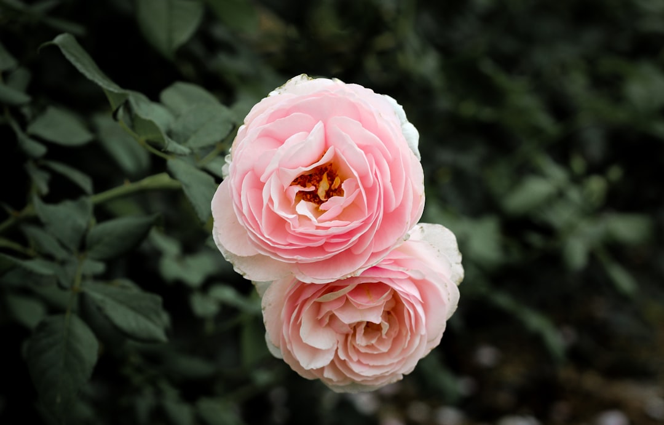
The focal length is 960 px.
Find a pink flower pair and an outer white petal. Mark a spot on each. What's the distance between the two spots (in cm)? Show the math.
Pink flower pair: pixel (337, 234), depth ≈ 36.7 cm
Outer white petal: pixel (406, 127), depth ≈ 39.1 cm
Offset across the image ≈ 5.2 cm
Depth offset = 39.1 - 36.7 = 2.4 cm
Straight-line distance = √(offset across the image² + depth offset²) = √(5.2² + 2.4²) = 5.7 cm
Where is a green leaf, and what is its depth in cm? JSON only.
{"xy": [61, 360], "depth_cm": 43.0}
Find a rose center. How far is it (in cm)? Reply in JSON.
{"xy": [318, 184], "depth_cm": 38.7}
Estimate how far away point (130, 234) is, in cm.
47.9
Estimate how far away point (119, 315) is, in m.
0.457
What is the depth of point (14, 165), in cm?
51.7
